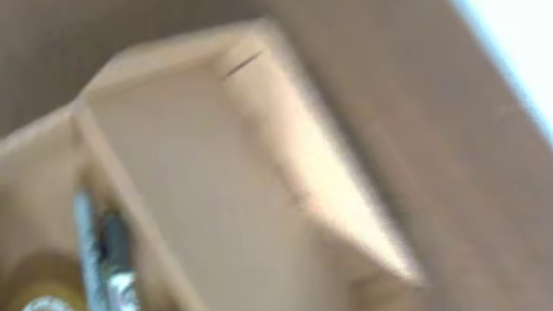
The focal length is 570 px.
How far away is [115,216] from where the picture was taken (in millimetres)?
355

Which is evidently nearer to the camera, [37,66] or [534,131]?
[37,66]

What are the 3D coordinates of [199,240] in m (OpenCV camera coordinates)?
(-0.041, 0.044, 0.292)

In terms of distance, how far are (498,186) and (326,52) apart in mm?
170

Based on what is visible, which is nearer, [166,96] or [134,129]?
[134,129]

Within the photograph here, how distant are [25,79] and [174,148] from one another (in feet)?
0.42

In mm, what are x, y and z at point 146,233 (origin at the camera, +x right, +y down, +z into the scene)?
(-64, 38, 272)

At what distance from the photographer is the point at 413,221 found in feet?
1.42

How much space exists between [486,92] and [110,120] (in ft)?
1.03

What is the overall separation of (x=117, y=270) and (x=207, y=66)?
0.465 ft

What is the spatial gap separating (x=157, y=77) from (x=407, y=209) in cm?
21.6

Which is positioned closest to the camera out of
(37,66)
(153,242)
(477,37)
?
(153,242)

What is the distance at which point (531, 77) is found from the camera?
18.33 inches

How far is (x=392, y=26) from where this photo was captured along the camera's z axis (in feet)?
1.49

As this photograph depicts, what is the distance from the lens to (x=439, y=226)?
17.22 inches

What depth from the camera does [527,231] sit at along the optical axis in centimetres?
46.1

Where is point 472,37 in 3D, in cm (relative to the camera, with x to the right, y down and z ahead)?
(15.5, -9.5, 47.4)

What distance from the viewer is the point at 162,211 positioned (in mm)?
280

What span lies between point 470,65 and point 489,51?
0.02 m

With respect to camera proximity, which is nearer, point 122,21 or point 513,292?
point 122,21

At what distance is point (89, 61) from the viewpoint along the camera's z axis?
1.225 feet

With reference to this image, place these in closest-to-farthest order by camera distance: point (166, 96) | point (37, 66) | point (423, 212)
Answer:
1. point (166, 96)
2. point (37, 66)
3. point (423, 212)

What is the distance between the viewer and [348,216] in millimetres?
381
